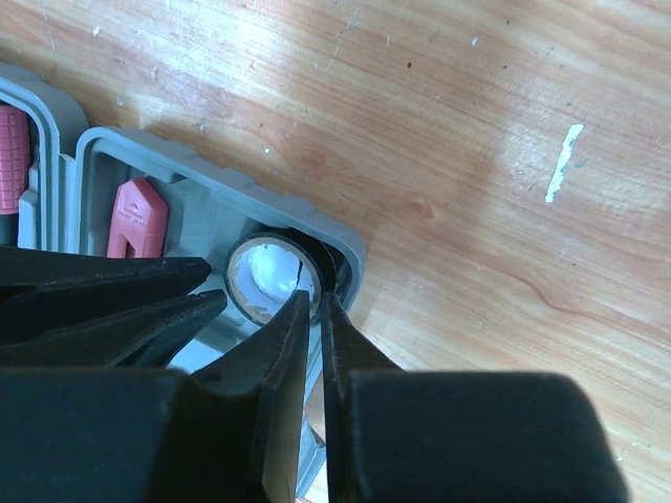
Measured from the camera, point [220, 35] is 6 inches away.
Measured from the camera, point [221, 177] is 6 inches away.
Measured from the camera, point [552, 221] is 5 inches away.
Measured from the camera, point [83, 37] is 6 inches away.
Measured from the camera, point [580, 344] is 6 inches away.
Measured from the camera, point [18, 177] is 7 inches away.
